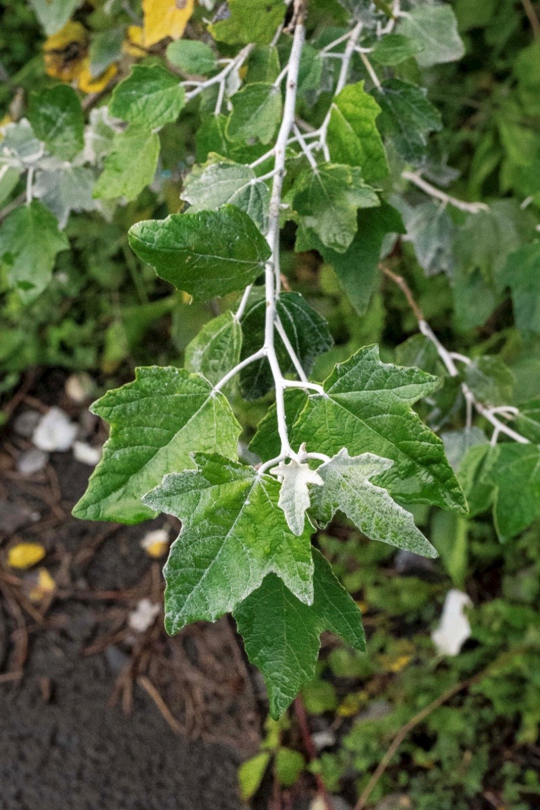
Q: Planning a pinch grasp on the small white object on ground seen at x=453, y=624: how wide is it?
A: 27 millimeters
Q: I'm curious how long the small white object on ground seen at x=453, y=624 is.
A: 58 millimeters
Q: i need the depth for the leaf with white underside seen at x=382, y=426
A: 405 millimeters
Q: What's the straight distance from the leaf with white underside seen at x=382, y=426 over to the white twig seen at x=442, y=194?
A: 274 millimeters
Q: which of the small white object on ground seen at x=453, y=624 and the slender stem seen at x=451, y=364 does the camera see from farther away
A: the small white object on ground
